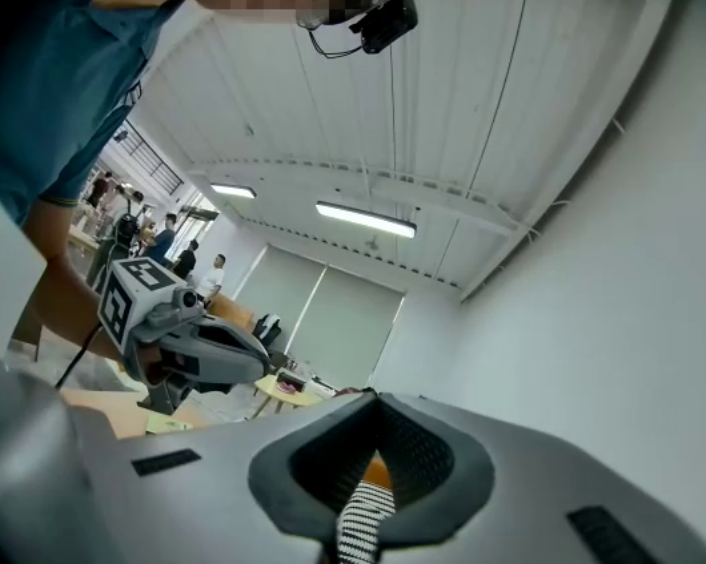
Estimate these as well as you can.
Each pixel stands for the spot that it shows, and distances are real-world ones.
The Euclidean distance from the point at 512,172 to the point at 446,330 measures 2.32 metres.
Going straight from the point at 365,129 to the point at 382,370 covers 2.93 metres.
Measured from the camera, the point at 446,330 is 2.78 metres away.
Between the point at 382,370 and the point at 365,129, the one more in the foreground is the point at 365,129.
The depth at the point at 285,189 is 2.70 metres.
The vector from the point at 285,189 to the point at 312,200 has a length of 0.43 metres.
